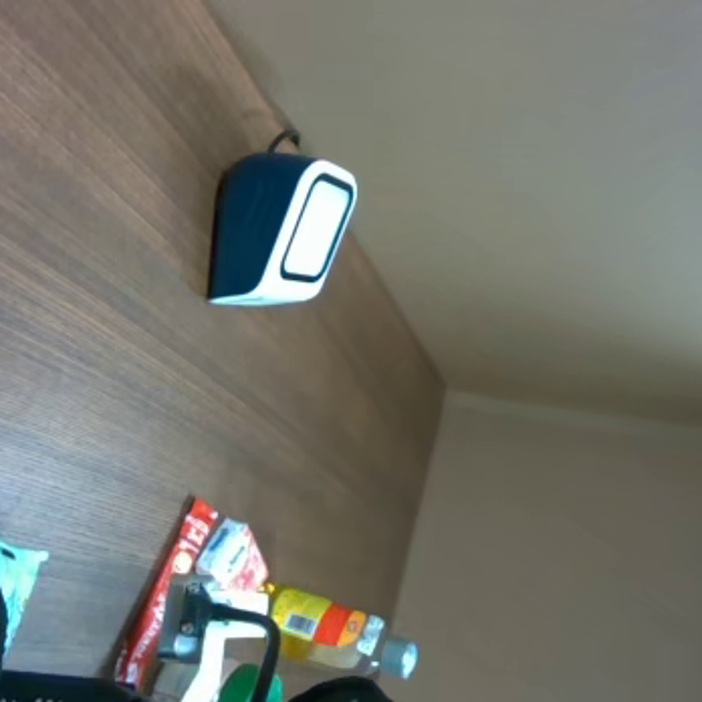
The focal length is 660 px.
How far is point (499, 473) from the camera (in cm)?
108.1
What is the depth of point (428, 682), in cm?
99.0
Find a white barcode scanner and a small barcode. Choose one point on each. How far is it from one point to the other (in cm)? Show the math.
White barcode scanner: at (285, 194), depth ≈ 46.4 cm
Small barcode: at (303, 624), depth ≈ 60.7 cm
Gap across the image ≈ 36.2 cm
Depth gap = 60.7 − 46.4 = 14.3 cm
Total distance = √(gap across the image² + depth gap²) = √(36.2² + 14.3²) = 38.9 cm
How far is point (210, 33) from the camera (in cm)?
47.7
